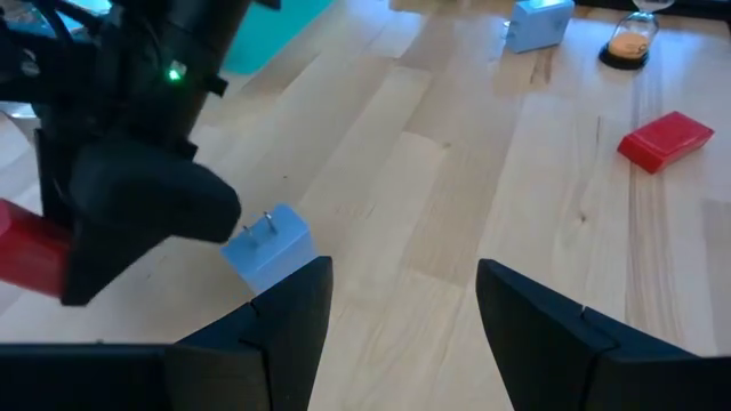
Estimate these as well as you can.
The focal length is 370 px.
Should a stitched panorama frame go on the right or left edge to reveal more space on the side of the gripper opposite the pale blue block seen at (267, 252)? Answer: right
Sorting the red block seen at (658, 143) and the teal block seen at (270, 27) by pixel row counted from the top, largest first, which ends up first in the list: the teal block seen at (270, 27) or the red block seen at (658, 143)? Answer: the red block
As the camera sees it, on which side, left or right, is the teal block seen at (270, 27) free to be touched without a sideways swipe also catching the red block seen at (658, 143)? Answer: left
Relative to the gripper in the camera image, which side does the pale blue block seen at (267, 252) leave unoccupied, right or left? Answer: right
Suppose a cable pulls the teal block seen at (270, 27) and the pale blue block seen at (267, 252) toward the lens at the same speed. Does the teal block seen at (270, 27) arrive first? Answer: no
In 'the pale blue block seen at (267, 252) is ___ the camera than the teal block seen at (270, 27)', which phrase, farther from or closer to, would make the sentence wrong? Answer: farther from
